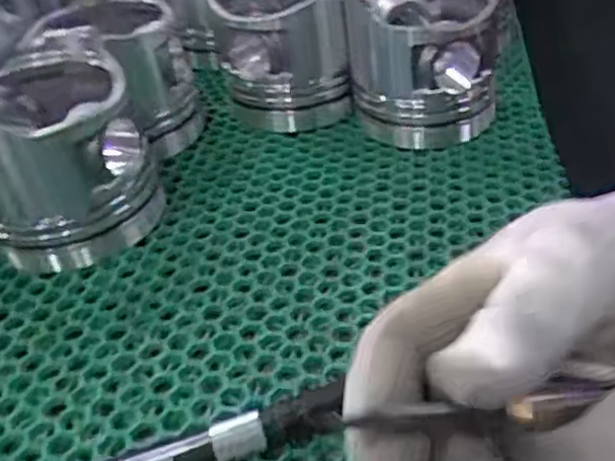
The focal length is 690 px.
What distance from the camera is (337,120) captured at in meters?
0.447

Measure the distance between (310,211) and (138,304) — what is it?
0.103 m

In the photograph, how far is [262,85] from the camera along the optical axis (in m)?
0.432

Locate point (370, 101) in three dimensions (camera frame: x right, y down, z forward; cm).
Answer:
(3.8, -7.8, 41.5)

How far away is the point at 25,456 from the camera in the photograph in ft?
0.923

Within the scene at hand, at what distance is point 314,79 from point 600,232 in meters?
0.268

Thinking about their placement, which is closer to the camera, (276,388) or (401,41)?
(276,388)

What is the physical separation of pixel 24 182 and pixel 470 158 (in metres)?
0.240

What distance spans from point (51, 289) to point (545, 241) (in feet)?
0.834

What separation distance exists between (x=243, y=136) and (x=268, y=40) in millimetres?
65

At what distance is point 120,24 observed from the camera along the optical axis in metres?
0.477

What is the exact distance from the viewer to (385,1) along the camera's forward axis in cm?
43.3

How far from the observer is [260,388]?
290 mm

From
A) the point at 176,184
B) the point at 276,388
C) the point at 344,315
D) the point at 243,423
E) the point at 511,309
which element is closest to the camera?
the point at 511,309

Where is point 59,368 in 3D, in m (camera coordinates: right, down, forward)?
(-0.106, 0.060, 0.314)

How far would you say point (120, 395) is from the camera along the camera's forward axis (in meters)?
0.297

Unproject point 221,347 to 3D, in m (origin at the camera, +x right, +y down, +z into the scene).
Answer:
(-0.037, 0.051, 0.310)

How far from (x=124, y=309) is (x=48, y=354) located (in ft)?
0.122

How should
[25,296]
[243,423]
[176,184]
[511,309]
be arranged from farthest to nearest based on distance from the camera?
[176,184]
[25,296]
[243,423]
[511,309]

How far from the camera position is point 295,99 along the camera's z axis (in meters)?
0.438

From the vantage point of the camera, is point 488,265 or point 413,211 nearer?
point 488,265

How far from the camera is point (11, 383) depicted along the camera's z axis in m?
0.311
